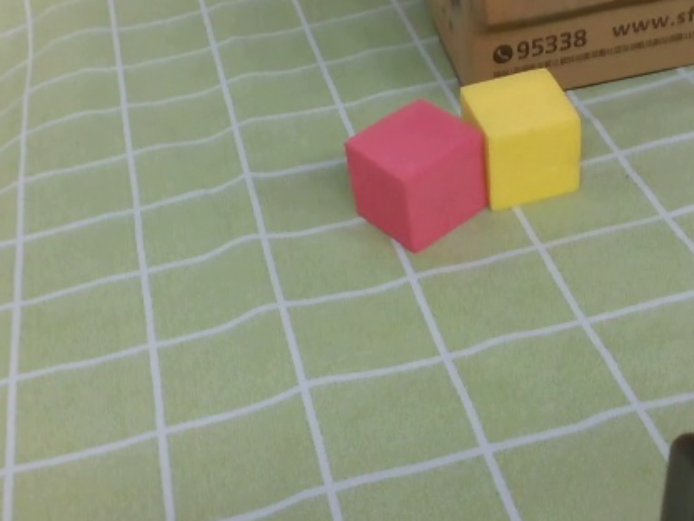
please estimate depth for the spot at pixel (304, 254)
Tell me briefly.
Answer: Depth: 0.380 meters.
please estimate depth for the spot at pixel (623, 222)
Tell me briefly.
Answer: Depth: 0.371 meters.
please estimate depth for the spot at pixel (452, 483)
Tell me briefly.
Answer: Depth: 0.296 meters.
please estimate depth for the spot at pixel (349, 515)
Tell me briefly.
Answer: Depth: 0.292 meters.
